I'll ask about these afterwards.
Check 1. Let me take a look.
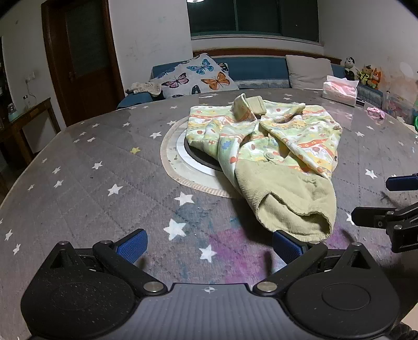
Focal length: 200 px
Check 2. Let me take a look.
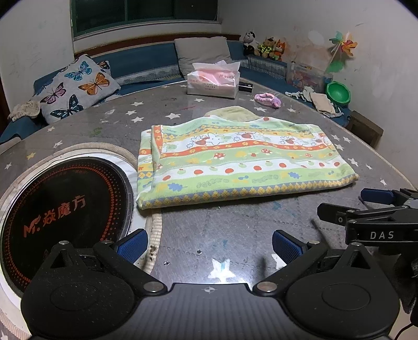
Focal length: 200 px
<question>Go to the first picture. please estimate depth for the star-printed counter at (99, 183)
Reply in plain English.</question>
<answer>The star-printed counter at (99, 183) has a depth from the camera of 260 millimetres.</answer>
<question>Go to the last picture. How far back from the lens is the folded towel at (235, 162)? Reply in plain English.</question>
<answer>The camera sees the folded towel at (235, 162) at a depth of 225 millimetres.</answer>
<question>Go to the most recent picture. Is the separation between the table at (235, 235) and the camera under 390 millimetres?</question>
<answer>yes</answer>
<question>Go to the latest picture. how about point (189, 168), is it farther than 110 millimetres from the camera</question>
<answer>yes</answer>
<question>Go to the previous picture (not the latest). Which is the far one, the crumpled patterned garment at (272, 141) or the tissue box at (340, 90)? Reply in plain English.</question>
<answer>Of the crumpled patterned garment at (272, 141) and the tissue box at (340, 90), the one sitting further away is the tissue box.</answer>
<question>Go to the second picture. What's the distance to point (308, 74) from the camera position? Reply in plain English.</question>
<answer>Point (308, 74) appears at a camera distance of 1420 millimetres.</answer>
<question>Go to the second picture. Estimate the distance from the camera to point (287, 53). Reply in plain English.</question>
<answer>Looking through the camera, point (287, 53) is about 1683 millimetres away.</answer>
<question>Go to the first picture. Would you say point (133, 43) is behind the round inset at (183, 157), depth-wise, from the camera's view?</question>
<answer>yes</answer>
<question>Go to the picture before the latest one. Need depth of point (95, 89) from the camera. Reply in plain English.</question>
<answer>The depth at point (95, 89) is 1765 millimetres.</answer>
